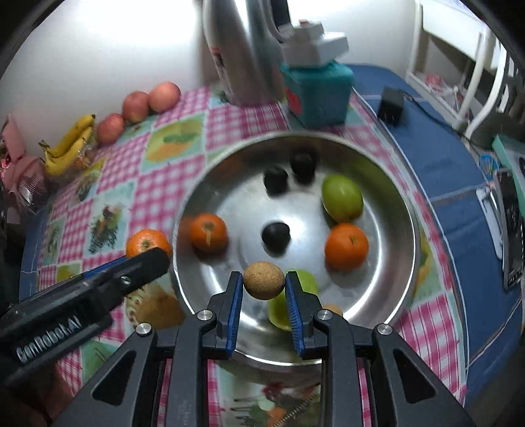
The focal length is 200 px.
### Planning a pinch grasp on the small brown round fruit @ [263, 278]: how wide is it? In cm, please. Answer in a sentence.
My estimate is 2.5 cm.

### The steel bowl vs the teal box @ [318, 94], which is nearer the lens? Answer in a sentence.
The steel bowl sits closer.

